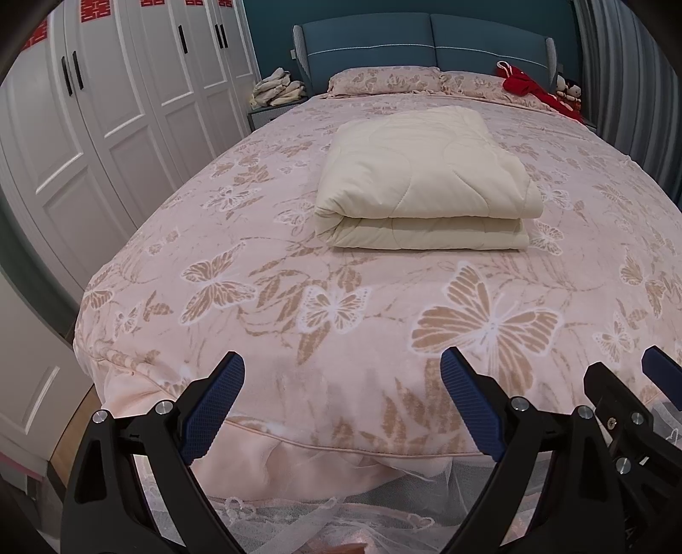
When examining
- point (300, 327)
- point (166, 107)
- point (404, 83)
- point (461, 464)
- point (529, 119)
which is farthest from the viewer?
point (404, 83)

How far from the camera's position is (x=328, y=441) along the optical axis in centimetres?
16.6

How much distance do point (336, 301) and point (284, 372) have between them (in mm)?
84

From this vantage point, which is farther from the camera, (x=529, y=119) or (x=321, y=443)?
(x=529, y=119)

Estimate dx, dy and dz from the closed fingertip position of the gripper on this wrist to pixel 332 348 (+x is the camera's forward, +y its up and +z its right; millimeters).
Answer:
(85, -25, -7)

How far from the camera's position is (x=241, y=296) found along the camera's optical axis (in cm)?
27.0

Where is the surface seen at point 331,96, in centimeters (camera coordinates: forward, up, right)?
(125.1, 103.6, -5.2)

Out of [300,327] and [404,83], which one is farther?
[404,83]

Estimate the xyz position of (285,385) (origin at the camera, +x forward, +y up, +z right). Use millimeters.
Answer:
(199, -88, -45)

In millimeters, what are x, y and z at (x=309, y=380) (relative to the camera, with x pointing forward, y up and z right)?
(200, -83, -25)

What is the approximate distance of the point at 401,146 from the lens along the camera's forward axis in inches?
10.08

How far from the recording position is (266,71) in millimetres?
1615

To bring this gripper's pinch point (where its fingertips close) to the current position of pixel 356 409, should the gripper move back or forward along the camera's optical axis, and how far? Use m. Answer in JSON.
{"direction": "forward", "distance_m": 0.050}

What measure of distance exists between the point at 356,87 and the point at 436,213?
1369 millimetres

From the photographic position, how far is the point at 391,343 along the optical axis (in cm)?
21.1

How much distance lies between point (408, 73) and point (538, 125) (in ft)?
2.608

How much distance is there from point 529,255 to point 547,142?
0.654 m

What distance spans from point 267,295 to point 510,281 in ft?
0.835

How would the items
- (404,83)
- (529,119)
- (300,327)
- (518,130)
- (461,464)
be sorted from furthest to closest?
(404,83) → (529,119) → (518,130) → (300,327) → (461,464)

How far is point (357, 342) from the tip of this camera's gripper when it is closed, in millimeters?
89

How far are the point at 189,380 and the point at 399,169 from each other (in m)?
0.283

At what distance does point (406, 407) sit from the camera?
176 mm

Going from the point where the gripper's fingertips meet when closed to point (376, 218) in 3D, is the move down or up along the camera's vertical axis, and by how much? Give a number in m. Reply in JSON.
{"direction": "up", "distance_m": 0.094}

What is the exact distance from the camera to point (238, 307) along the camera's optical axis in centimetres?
25.9

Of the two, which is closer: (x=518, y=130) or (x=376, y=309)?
(x=376, y=309)

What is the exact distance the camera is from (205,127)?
1259 mm

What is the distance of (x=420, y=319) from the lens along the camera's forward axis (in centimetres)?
22.2
